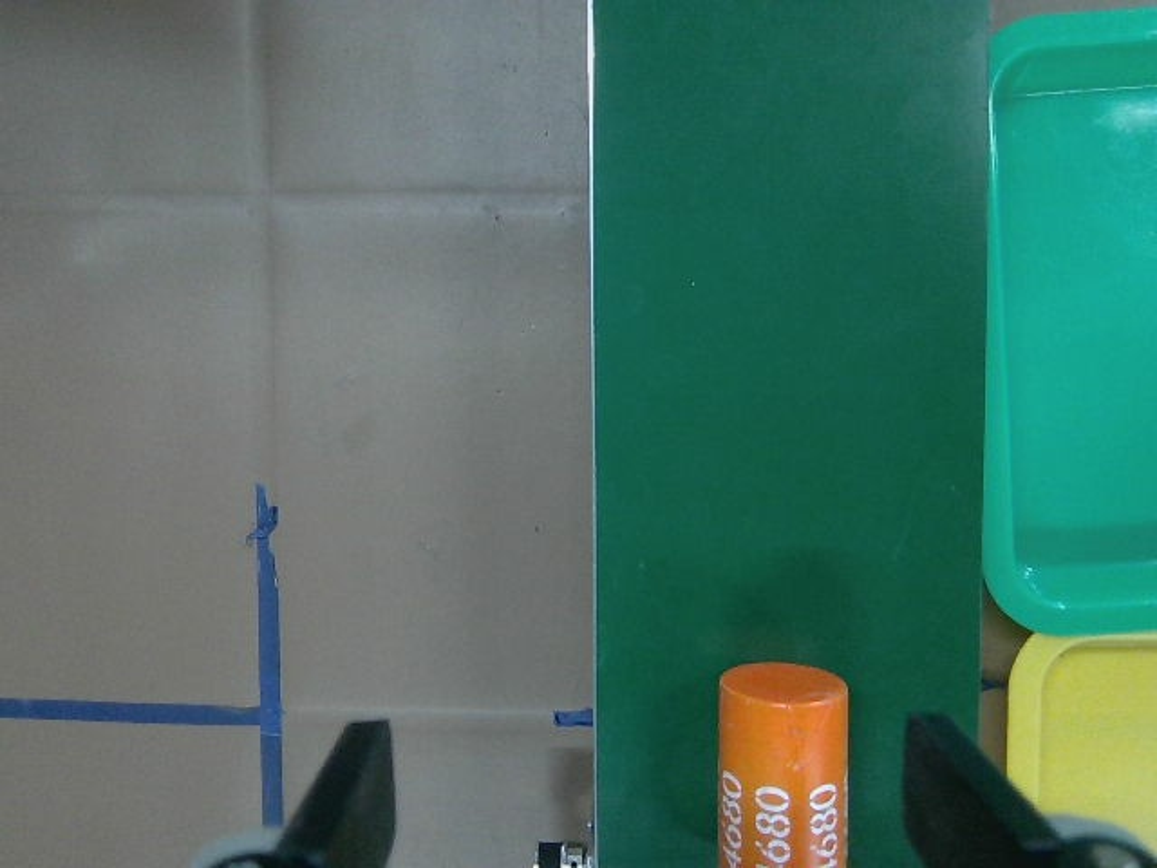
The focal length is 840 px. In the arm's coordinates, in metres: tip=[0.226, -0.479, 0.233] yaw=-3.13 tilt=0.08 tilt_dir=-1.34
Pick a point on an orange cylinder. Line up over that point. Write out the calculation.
Orange cylinder: at (781, 709)
Going straight down, the gripper lands at: (623, 581)
Gap right in the picture ≈ 0.052 m
Gap up in the picture ≈ -0.037 m
Picture right, in the arm's axes = (cos(yaw), sin(yaw)) = (cos(-3.13), sin(-3.13)) = (-1.000, -0.012)
Picture up, in the arm's axes = (-sin(yaw), cos(yaw)) = (0.012, -1.000)
Move = gap right × picture right + gap up × picture up = 0.052 × (-1.000, -0.012) + (-0.037) × (0.012, -1.000) = (-0.052, 0.036) m
Target = tip + move = (0.226, -0.479) + (-0.052, 0.036) = (0.174, -0.443) m
Length of the move = √((-0.052)² + 0.036²) = 0.063 m
Lined up to begin with (within 0.02 m)? 0.063 ≥ 0.02, so no
